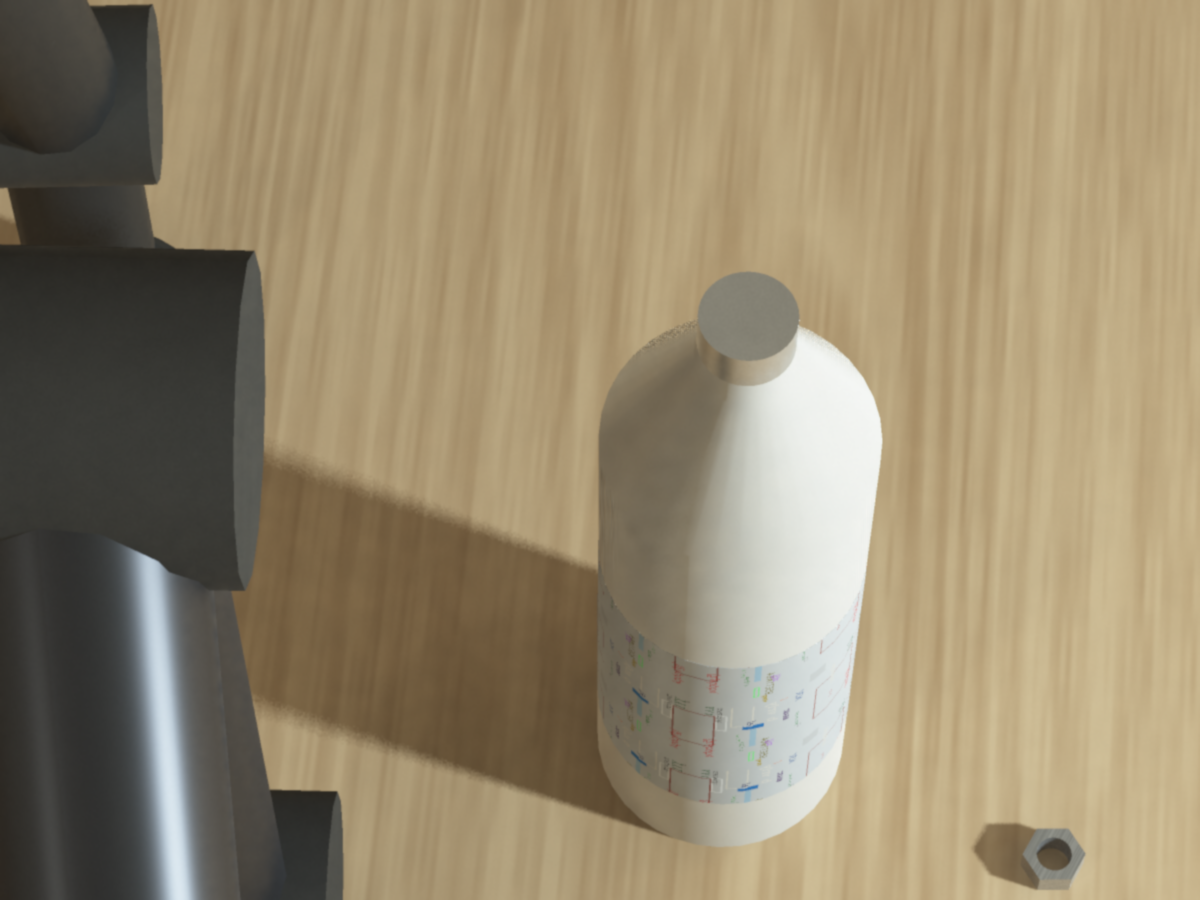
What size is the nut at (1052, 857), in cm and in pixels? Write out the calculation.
True size: about 2.4 cm
Endpoints: (1036, 888), (1068, 830)
Size in the image = sqrt((1068 - 1036)^2 + (888 - 830)^2) = 66 px
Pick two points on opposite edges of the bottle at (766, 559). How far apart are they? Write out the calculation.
True size: about 8.6 cm
Endpoints: (598, 557), (866, 561)
Size in the image = sqrt((866 - 598)^2 + (561 - 557)^2) = 268 px
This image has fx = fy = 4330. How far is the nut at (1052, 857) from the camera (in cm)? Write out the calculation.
Depth = focal length * true size / size in the image = 4330 * 2.4 / 66 = 157.5 cm
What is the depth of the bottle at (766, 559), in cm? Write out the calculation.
Depth = focal length * true size / size in the image = 4330 * 8.6 / 268 = 138.9 cm
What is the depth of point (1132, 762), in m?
1.548
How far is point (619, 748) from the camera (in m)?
1.503
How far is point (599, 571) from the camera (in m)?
1.417
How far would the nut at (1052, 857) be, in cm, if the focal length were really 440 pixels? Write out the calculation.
Depth = focal length * true size / size in the image = 440 * 2.4 / 66 = 16.0 cm
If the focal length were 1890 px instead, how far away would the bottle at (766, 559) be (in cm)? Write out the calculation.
Depth = focal length * true size / size in the image = 1890 * 8.6 / 268 = 60.6 cm
